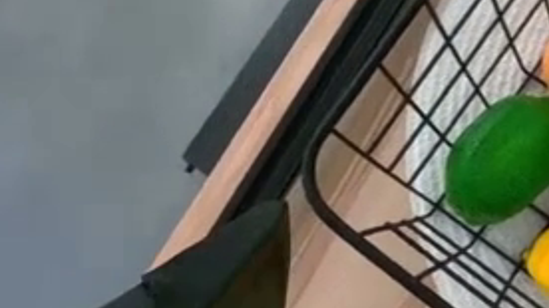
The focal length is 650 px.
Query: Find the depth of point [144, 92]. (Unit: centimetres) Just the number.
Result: 141.0
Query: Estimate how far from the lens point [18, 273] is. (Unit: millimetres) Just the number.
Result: 1442
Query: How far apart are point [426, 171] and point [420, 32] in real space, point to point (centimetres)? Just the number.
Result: 7.9
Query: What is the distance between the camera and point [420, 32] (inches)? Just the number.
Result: 13.8
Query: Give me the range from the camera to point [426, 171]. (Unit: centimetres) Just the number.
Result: 33.5
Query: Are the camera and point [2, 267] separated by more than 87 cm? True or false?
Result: true
